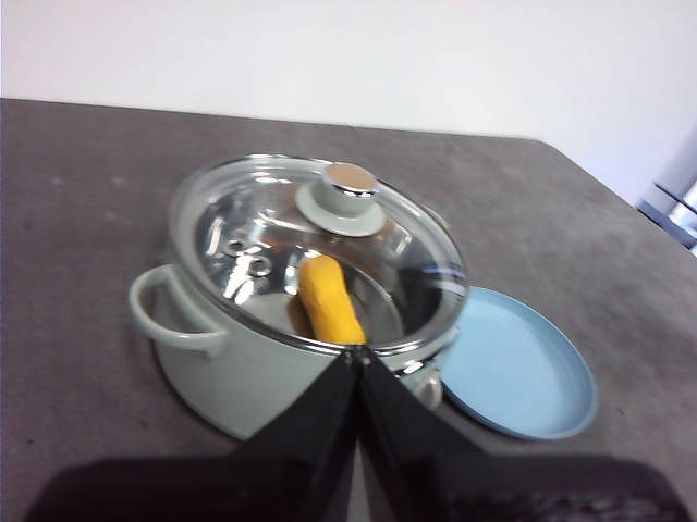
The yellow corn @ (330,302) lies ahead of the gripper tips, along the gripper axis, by 10.5 in.
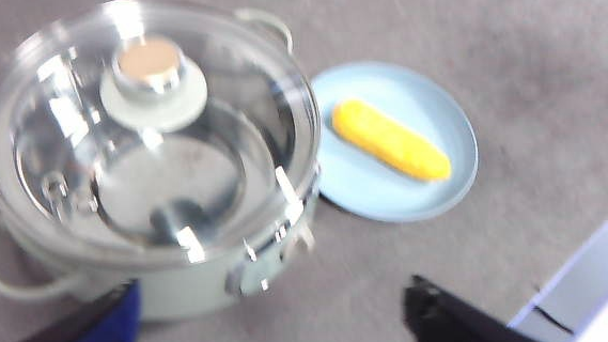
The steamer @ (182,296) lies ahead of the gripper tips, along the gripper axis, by 7.3 in.
